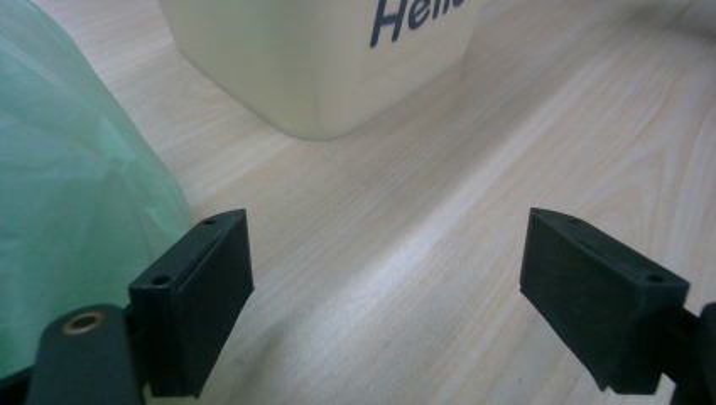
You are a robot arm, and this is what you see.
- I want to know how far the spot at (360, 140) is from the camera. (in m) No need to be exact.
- ~0.18 meters
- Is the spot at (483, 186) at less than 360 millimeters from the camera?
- yes
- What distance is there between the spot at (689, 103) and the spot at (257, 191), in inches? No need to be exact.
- ~10 inches
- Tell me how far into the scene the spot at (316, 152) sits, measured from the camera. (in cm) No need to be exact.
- ~17 centimeters
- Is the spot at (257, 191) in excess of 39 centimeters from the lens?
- no
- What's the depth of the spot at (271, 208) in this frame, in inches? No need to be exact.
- ~6 inches
